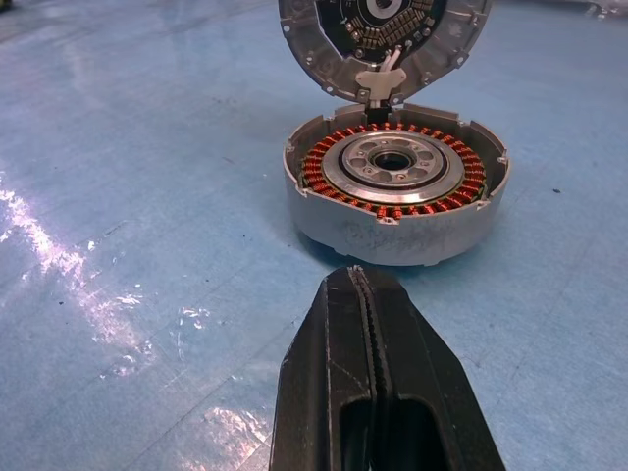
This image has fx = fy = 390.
Input: Given the spot at (431, 406) and the spot at (607, 285), return the one farther from the camera.
(1) the spot at (431, 406)
(2) the spot at (607, 285)
Output: (2) the spot at (607, 285)
Input: Which is the more distant of the spot at (212, 350) and the spot at (348, 97)?
(1) the spot at (348, 97)
(2) the spot at (212, 350)
Output: (1) the spot at (348, 97)
Input: Depth check: is the spot at (372, 329) in front of the spot at (486, 289) from the camera's point of view?
(1) No
(2) Yes
Output: (2) Yes
Input: The spot at (430, 228) — depth?
(1) 6.0 in
(2) 16.9 in
(3) 10.0 in
Output: (1) 6.0 in
